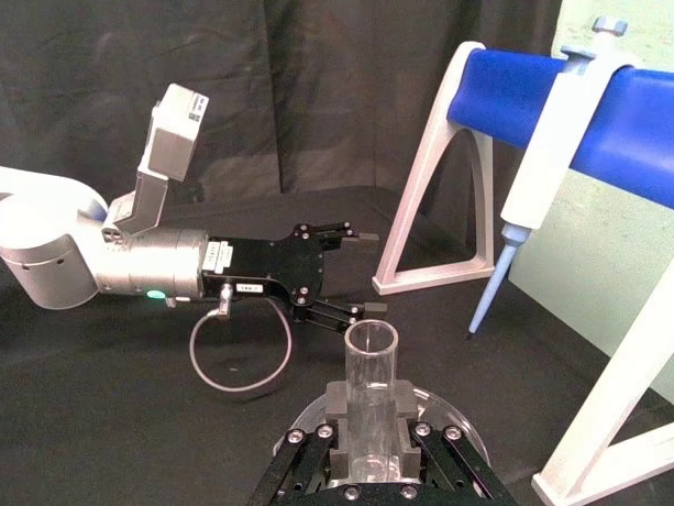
depth of the point at 203,433
Reply in plain English.
=> The point at 203,433 sits 34.3 cm from the camera.
depth of the point at 541,191
Reply in plain English.
=> The point at 541,191 sits 29.7 cm from the camera.
depth of the tube at 369,375
Reply in plain English.
=> The tube at 369,375 sits 13.7 cm from the camera.
depth of the point at 345,210
Reply in plain English.
=> The point at 345,210 sits 73.9 cm from the camera.
